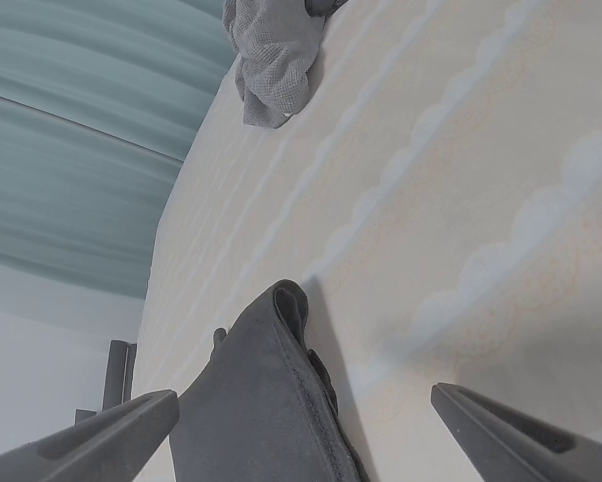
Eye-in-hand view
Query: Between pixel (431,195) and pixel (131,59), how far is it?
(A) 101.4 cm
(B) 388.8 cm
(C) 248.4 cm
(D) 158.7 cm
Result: D
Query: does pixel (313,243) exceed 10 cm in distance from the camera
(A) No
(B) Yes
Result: B
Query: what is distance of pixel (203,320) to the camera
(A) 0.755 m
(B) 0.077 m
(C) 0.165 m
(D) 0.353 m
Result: D
